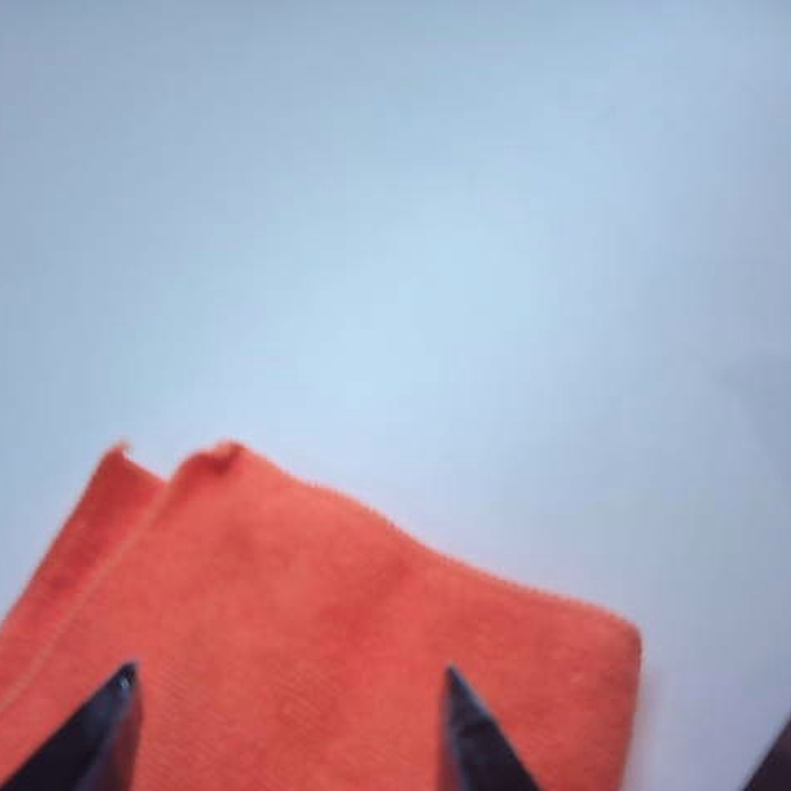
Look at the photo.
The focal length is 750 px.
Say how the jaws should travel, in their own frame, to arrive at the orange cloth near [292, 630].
left by 1.1 centimetres, down by 8.6 centimetres and forward by 9.3 centimetres
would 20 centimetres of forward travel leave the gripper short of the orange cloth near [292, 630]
no
